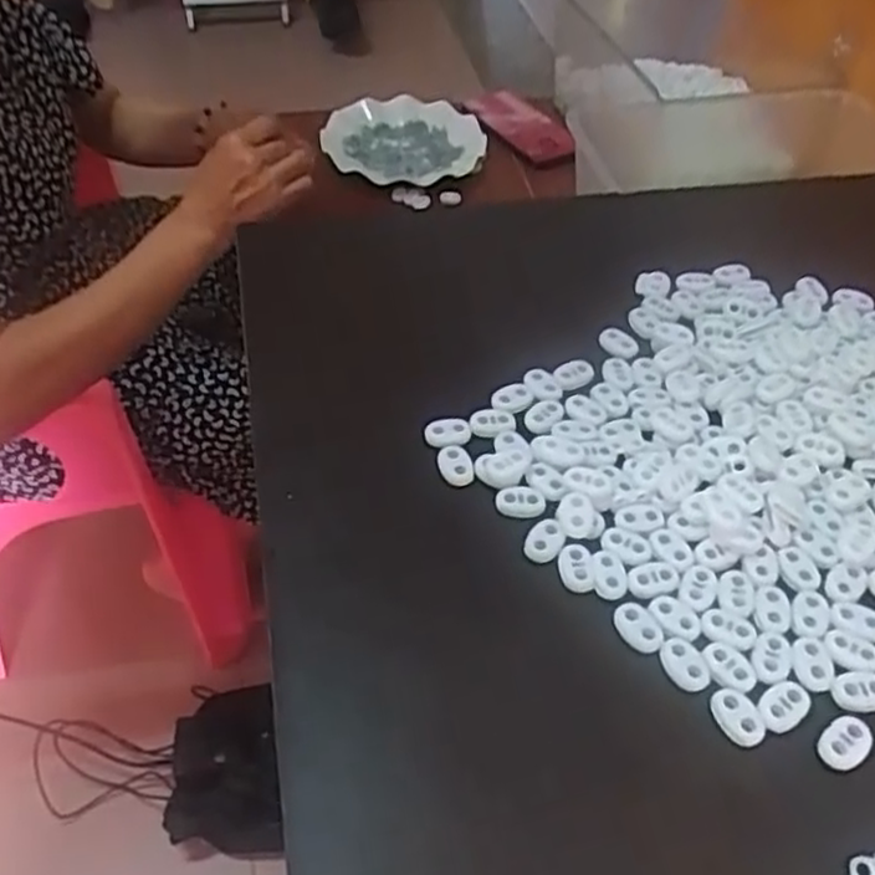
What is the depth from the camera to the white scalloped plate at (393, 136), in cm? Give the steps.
Opposite edges: (319, 139), (487, 143)
Real size across the view ≈ 19.9 cm
Apparent size = √((487 − 319)² + (143 − 139)²) = 168 px
Focal length ≈ 880 px
Distance from the camera = focal length × real size / apparent size = 880 × 19.9 / 168 = 104.2 cm
